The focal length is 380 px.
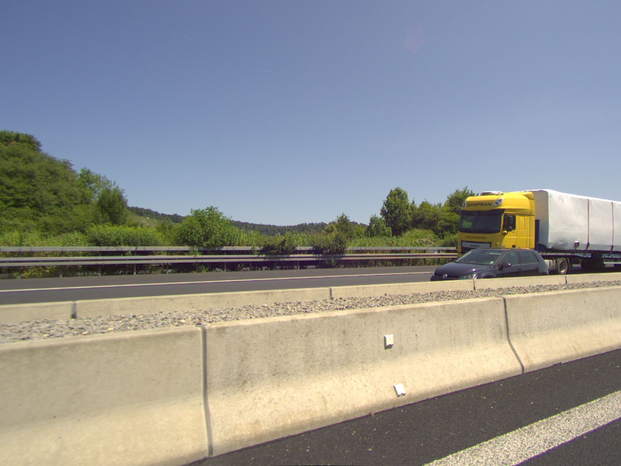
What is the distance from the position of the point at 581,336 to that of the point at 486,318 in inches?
74.6

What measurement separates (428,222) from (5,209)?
5466 centimetres

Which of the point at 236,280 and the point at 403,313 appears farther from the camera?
the point at 236,280

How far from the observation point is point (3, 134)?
4042 cm

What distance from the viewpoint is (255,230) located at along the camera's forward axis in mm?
21314

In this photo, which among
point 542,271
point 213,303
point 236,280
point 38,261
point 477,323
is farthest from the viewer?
point 38,261

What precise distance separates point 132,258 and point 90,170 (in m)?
37.0

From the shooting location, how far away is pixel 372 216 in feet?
186

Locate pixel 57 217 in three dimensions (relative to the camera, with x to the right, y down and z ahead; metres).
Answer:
(-23.28, -1.37, 36.06)

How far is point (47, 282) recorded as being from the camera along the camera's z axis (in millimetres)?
12516

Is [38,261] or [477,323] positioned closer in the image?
[477,323]

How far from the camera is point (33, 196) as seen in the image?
35861 mm

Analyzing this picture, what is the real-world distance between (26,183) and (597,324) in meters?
42.7

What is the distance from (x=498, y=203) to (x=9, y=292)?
748 inches

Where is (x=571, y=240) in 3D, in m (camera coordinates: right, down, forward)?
(13.64, 0.36, 19.47)

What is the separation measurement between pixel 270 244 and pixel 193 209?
162 inches

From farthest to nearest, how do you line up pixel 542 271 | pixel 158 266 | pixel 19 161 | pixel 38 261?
1. pixel 19 161
2. pixel 158 266
3. pixel 38 261
4. pixel 542 271

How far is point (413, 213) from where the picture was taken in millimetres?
66162

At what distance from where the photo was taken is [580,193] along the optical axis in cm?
1992

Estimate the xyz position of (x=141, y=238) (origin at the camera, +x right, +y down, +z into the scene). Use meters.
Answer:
(-7.56, 0.24, 17.35)

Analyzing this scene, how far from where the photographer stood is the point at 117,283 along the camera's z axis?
12198 mm

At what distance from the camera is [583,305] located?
17.5 ft

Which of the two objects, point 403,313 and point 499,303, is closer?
point 403,313
